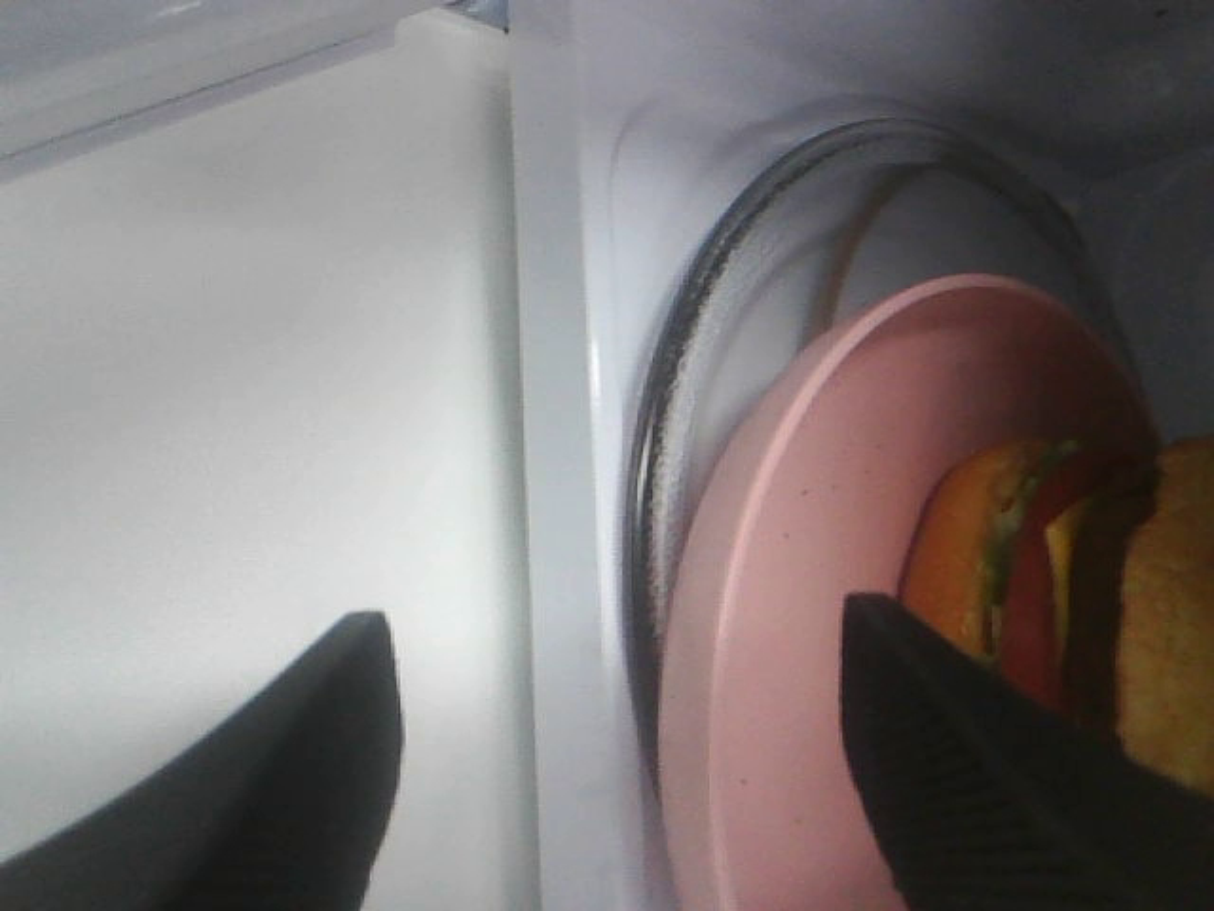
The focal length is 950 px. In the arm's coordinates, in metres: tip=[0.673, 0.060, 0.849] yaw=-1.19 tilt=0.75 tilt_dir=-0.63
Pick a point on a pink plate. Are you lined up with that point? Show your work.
Pink plate: pixel (968, 361)
Where the gripper would land if it went straight down: (286, 569)
Offset right in the image ≈ 0.168 m
Offset up in the image ≈ 0.050 m
Image right, in the arm's axes = (cos(yaw), sin(yaw)) = (cos(-1.19), sin(-1.19)) = (0.372, -0.928)
Image up, in the arm's axes = (-sin(yaw), cos(yaw)) = (0.928, 0.372)
Move = offset right × image right + offset up × image up = 0.168 × (0.372, -0.928) + 0.050 × (0.928, 0.372) = (0.109, -0.137) m
Goal = tip + move = (0.673, 0.060) + (0.109, -0.137) = (0.782, -0.077) m
Length of the move = √(0.109² + (-0.137)²) = 0.175 m
Lined up (within 0.02 m)? 0.175 ≥ 0.02, so no
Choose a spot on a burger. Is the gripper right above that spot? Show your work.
Burger: pixel (1059, 560)
Where the gripper would land if it went straight down: (286, 569)
Offset right in the image ≈ 0.139 m
Offset up in the image ≈ 0.001 m
Image right, in the arm's axes = (cos(yaw), sin(yaw)) = (cos(-1.19), sin(-1.19)) = (0.372, -0.928)
Image up, in the arm's axes = (-sin(yaw), cos(yaw)) = (0.928, 0.372)
Move = offset right × image right + offset up × image up = 0.139 × (0.372, -0.928) + 0.001 × (0.928, 0.372) = (0.053, -0.129) m
Goal = tip + move = (0.673, 0.060) + (0.053, -0.129) = (0.726, -0.069) m
Length of the move = √(0.053² + (-0.129)²) = 0.139 m
Lined up (within 0.02 m)? 0.139 ≥ 0.02, so no
